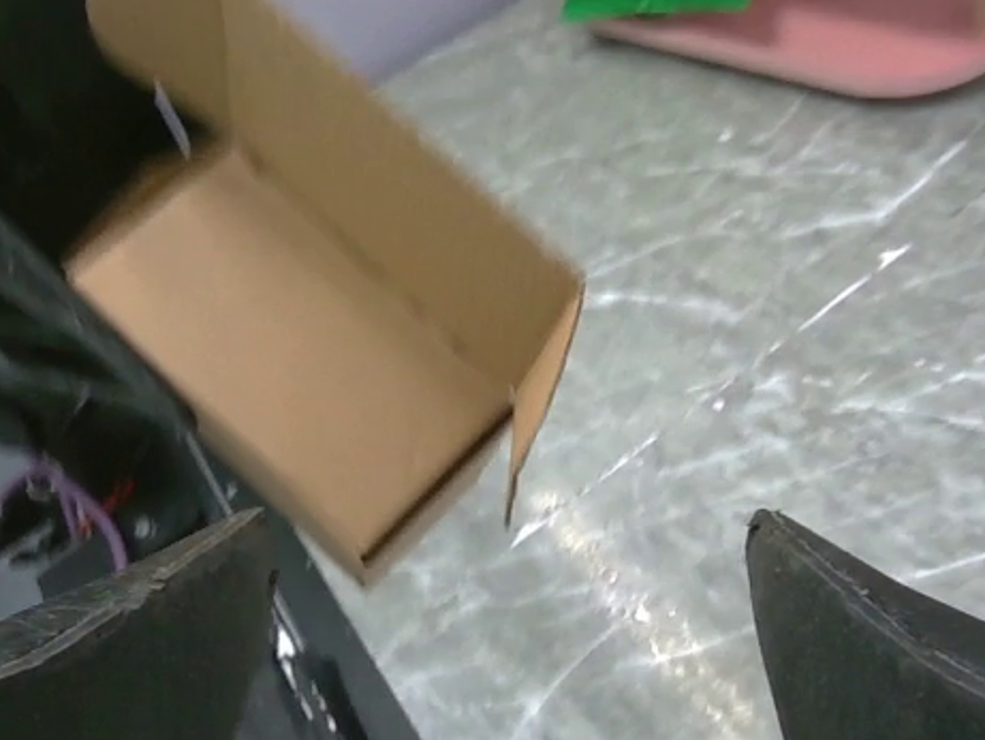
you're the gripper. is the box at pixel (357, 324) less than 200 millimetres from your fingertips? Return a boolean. True
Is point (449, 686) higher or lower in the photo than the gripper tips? Lower
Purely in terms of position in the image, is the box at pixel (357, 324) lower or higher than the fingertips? Higher
